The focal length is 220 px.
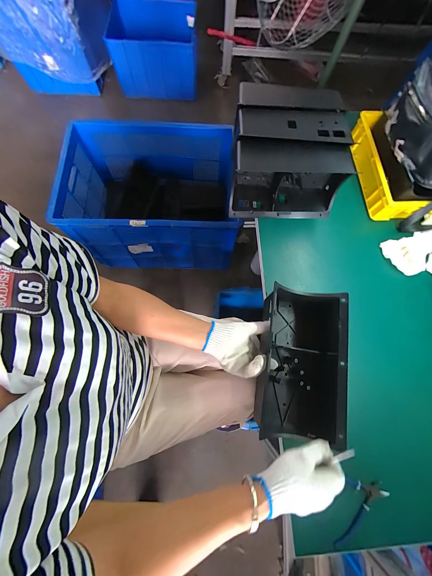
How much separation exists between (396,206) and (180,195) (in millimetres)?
1125

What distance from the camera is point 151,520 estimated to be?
0.304 metres

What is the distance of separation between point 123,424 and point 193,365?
0.254 metres

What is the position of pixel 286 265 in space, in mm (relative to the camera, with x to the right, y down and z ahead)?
(200, -63, 620)

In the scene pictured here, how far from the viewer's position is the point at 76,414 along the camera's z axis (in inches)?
9.17

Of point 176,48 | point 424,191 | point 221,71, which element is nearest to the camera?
point 424,191

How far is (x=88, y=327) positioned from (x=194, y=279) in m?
1.179

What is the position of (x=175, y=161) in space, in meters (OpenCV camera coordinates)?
(-0.233, -0.734, 1.275)

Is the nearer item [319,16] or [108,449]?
[108,449]

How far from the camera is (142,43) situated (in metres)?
1.519

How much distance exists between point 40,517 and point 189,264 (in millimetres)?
1210

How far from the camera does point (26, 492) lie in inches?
7.17

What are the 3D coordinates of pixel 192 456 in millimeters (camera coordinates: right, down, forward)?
(-123, 872, 1140)

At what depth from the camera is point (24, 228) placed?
0.225 meters

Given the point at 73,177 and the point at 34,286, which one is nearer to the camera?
the point at 34,286

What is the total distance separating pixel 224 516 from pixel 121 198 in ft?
4.903

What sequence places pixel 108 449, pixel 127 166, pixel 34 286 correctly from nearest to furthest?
pixel 34 286, pixel 108 449, pixel 127 166

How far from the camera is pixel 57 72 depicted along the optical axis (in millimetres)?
1668

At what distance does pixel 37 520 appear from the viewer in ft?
0.604

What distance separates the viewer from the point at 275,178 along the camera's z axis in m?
0.641

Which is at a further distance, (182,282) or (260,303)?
(182,282)

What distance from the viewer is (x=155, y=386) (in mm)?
519

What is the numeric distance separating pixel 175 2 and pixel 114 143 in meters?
1.586
